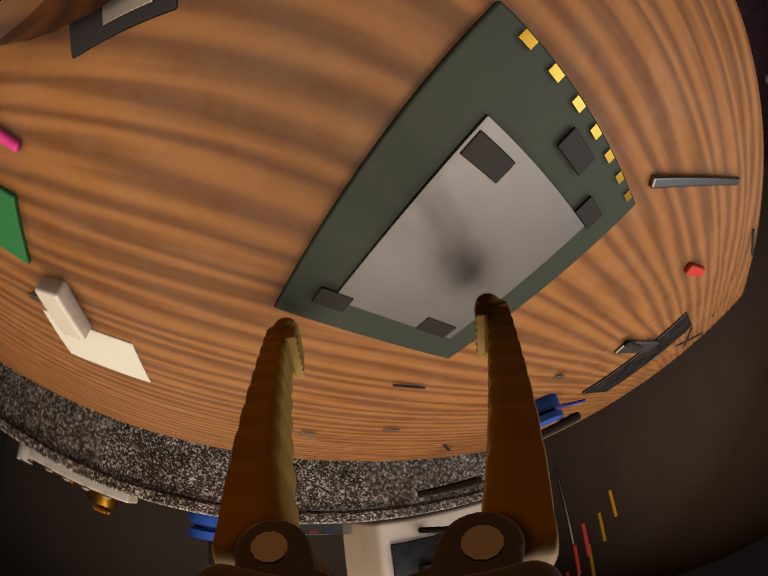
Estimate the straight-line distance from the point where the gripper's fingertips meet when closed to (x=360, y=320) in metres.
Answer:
0.044

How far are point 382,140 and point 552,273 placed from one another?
20.6 cm

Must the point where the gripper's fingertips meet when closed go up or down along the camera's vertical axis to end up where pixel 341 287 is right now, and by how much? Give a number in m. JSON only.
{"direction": "up", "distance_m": 0.034}

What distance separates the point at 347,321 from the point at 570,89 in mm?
260

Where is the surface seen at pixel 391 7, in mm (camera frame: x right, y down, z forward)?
(4, -141, 96)

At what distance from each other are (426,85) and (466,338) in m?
0.260

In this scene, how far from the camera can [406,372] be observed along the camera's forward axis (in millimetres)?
374

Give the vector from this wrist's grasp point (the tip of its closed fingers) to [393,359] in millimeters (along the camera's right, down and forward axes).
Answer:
(9, 53, 111)

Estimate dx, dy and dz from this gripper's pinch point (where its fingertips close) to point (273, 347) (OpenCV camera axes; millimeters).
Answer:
(-76, 6, -52)

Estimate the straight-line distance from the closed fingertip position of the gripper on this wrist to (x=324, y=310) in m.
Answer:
0.061

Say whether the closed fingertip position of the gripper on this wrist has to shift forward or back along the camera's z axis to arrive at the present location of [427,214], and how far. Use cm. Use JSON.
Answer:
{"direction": "back", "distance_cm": 4.6}

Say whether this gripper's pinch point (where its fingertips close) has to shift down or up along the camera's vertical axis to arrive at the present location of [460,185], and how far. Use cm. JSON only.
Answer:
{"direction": "up", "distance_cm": 9.9}

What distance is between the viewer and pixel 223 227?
0.599 feet

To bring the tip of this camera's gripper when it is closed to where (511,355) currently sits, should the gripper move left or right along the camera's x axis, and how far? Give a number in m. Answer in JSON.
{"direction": "right", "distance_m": 0.059}

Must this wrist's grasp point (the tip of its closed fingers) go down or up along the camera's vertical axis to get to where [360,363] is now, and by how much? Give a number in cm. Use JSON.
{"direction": "down", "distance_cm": 5.8}

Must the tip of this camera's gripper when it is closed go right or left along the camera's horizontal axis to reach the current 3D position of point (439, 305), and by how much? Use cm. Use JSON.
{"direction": "right", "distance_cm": 4.8}

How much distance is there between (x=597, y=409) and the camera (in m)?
1.044

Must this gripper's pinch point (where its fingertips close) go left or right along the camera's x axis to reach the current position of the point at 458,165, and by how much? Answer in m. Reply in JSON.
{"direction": "right", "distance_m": 0.043}

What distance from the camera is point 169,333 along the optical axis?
265 mm

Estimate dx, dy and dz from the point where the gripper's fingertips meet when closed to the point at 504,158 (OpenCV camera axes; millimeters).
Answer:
(72, -114, -75)
